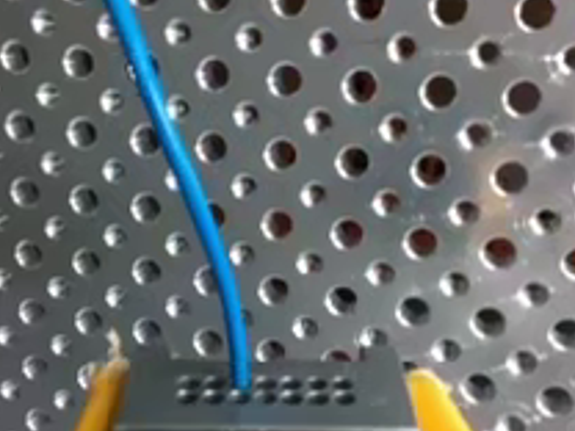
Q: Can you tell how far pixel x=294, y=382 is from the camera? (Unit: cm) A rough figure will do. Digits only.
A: 12
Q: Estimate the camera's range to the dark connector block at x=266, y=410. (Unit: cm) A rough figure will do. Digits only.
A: 11
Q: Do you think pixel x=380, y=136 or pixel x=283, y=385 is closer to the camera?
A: pixel x=283, y=385
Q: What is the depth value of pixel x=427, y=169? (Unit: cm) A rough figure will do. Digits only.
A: 22
